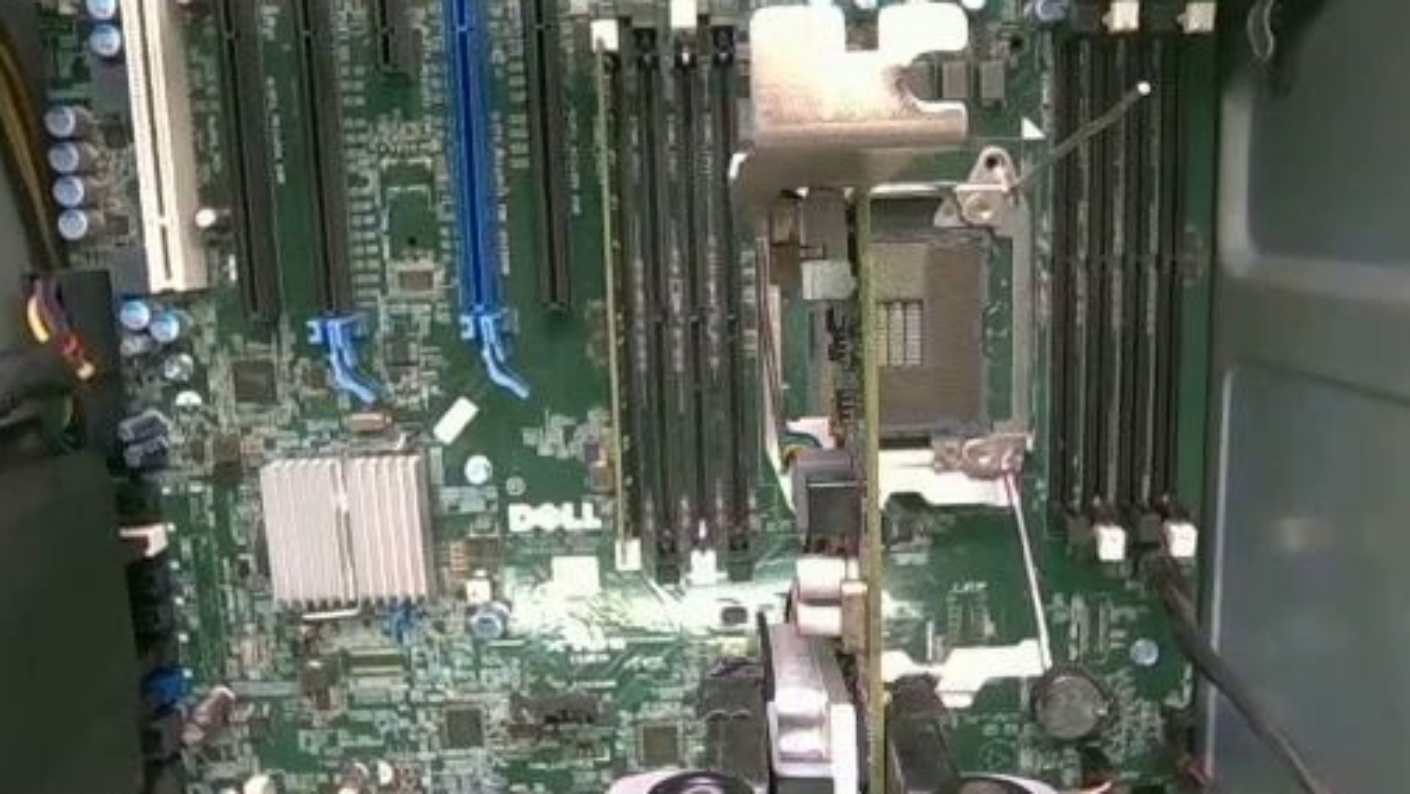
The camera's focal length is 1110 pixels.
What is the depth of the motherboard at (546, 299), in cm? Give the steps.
Physical size ≈ 30.4 cm
Edge pixels: (122, 330), (1207, 253)
Apparent size = sqrt((1207 - 122)^2 + (330 - 253)^2) = 1088 px
Distance = focal length * physical size / apparent size = 1110 * 30.4 / 1088 = 31.0 cm
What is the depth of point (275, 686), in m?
0.322
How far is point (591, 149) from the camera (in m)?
0.302
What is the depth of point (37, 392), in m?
0.252
